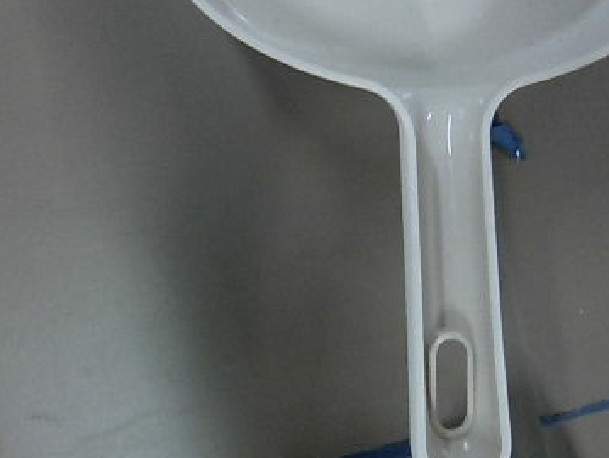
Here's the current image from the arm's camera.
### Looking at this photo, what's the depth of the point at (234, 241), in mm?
330mm

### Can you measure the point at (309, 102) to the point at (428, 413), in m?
0.142m

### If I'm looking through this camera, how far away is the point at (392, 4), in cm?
32.5cm

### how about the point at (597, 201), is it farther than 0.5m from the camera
no

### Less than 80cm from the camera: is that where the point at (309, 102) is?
yes

